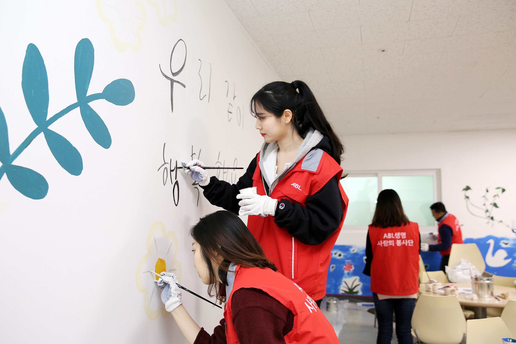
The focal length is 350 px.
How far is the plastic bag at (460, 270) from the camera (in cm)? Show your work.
Edges: (445, 272), (479, 272)
True size ≈ 36.1 cm
Size in pixels = 479 - 445 = 34 px
Depth = focal length · true size / size in pixels = 350 · 36.1 / 34 = 371.6 cm
